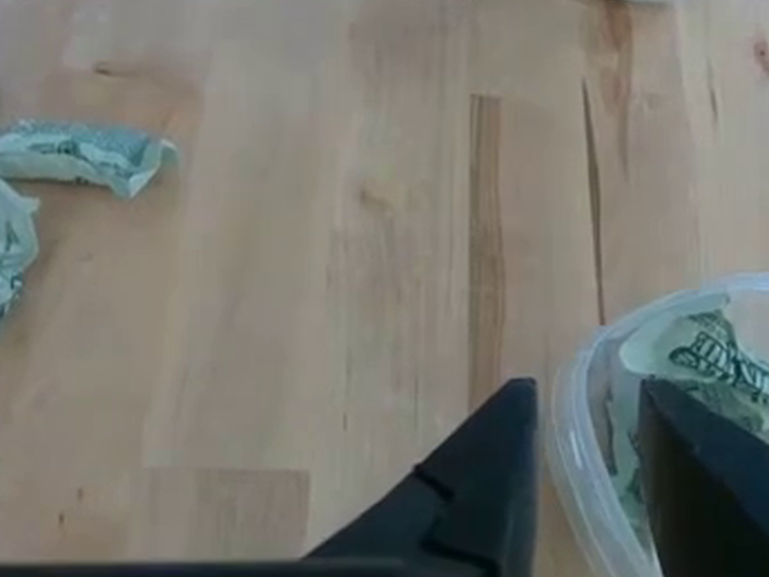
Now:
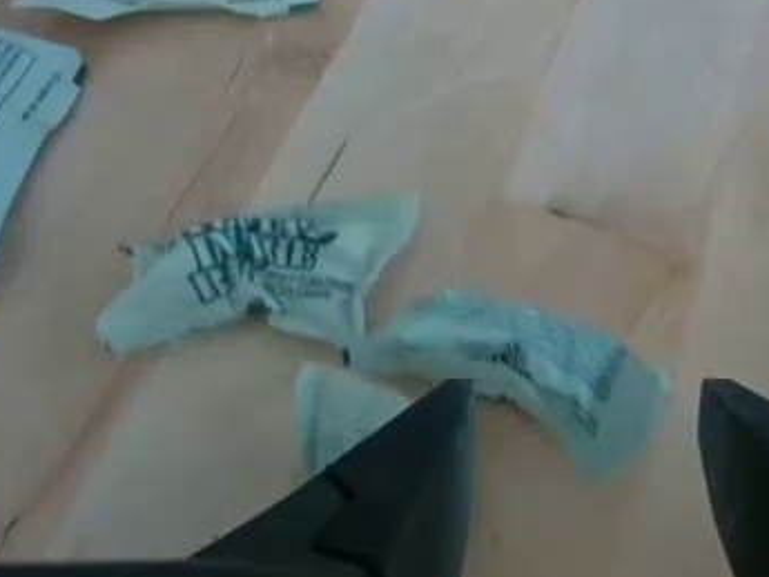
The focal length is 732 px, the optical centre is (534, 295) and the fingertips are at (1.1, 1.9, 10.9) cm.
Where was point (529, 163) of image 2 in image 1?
[77, 44]
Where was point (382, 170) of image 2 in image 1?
out of view
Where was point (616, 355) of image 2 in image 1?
[145, 141]
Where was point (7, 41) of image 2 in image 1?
out of view
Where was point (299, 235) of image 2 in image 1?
out of view
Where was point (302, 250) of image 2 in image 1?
out of view
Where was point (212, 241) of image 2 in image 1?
out of view
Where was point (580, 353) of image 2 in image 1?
[118, 141]
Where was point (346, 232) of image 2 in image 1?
out of view
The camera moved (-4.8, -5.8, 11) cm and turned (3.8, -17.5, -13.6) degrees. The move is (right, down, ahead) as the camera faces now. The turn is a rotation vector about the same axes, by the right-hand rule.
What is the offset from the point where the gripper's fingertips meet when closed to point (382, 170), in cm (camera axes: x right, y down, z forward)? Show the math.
Same point in image 1: out of view, so can't triangulate
Estimated depth ≈ 14.7 cm
Right of the camera = (x - centre x) * depth / focal length = (382 - 534) * 14.7 / 732 = -3.1 cm
Down from the camera = (y - centre y) * depth / focal length = (170 - 295) * 14.7 / 732 = -2.5 cm
From the fingertips = (right, down, depth) - fingertips = (-3.1, -2.5, 14.7) - (1.1, 1.9, 10.9) = (-4.2, -4.4, 3.8) cm
Is that point where the fingertips would close? no
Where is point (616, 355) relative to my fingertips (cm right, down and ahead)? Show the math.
Same point in image 1: (145, 141)
Lens distortion: small
With the camera's turn undone = (145, 141) rotated by (-3.8, 17.5, 13.6) degrees = (435, 150)
Parallax in y = 150 - 355 = -205 px
Pixels from centre = 150 - 295 = -145 px
Depth = (focal length * move down - pixels from centre * move ahead) / parallax = (732 * (-5.8) - (-145) * 11) / (-205) = (-4245.6 - (-1595)) / (-205) = -2650.6 / (-205) = 12.9 cm
Right of the camera = (x - centre x) * depth / focal length = (616 - 534) * 12.9 / 732 = 1.4 cm
Down from the camera = (y - centre y) * depth / focal length = (355 - 295) * 12.9 / 732 = 1.1 cm
From the fingertips = (right, down, depth) - fingertips = (1.4, 1.1, 12.9) - (1.1, 1.9, 10.9) = (0.3, -0.8, 2.0) cm
Is that point where the fingertips would close? no
